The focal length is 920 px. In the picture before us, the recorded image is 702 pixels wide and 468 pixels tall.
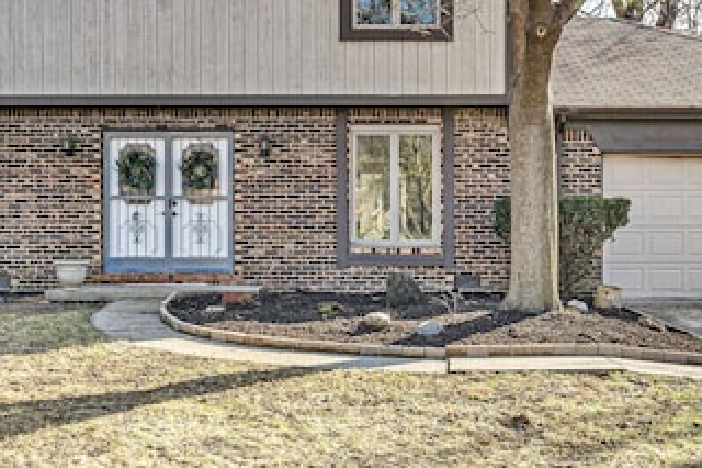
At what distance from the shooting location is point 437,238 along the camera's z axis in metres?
12.5

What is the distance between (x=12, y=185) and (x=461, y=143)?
609 centimetres

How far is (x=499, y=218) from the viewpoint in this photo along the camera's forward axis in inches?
486

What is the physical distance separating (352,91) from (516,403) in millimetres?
6352

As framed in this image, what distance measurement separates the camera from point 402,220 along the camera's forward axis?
1251 centimetres

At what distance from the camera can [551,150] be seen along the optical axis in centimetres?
951

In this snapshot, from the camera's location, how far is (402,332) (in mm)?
8996

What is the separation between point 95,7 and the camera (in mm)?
11981

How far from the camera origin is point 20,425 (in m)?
6.05

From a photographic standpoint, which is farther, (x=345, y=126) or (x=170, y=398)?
(x=345, y=126)

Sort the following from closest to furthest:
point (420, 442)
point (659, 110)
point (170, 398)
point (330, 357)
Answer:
1. point (420, 442)
2. point (170, 398)
3. point (330, 357)
4. point (659, 110)

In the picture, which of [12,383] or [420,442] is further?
[12,383]

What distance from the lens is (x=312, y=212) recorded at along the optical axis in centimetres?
1244

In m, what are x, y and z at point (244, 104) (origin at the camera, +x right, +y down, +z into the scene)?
(-1.42, -1.73, 12.18)

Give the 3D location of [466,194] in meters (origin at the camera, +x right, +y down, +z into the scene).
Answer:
(1.55, -0.54, 12.42)

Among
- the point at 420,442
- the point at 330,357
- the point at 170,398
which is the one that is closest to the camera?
the point at 420,442

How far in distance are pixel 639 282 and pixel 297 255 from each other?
4596 millimetres

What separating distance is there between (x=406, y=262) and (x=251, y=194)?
228cm

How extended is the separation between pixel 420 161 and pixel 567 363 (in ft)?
16.9

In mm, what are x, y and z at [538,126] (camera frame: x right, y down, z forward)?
(1927, -1112, 9451)

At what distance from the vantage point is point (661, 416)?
6400 millimetres

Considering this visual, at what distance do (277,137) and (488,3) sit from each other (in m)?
3.35
